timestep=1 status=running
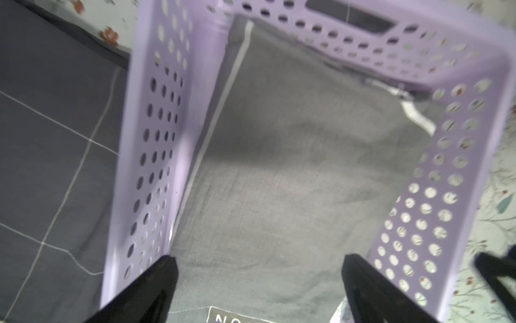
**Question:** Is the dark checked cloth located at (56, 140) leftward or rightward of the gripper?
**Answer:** left

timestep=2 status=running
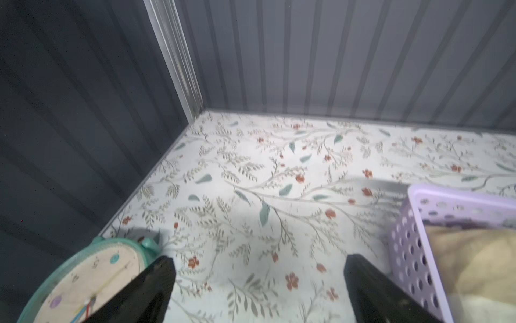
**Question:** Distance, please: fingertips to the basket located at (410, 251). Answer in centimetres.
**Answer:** 17.7 cm

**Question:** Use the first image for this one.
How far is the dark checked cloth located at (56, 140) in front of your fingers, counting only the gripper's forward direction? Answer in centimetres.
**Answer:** 8.9 cm

